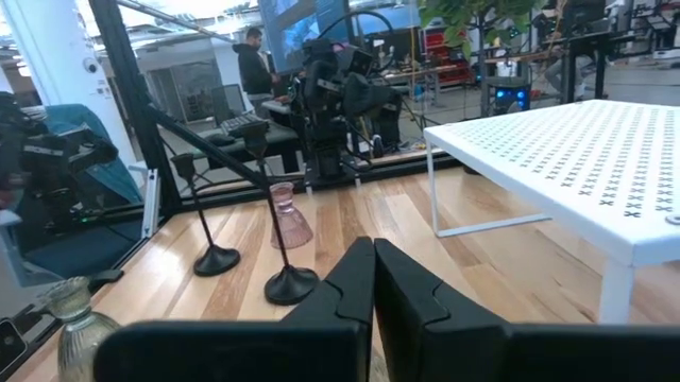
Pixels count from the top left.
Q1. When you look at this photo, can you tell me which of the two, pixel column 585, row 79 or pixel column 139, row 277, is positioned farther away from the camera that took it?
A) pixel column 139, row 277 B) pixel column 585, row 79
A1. B) pixel column 585, row 79

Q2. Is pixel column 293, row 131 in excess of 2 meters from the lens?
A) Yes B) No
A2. B) No

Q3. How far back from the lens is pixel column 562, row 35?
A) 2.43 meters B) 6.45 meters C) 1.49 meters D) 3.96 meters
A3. D) 3.96 meters

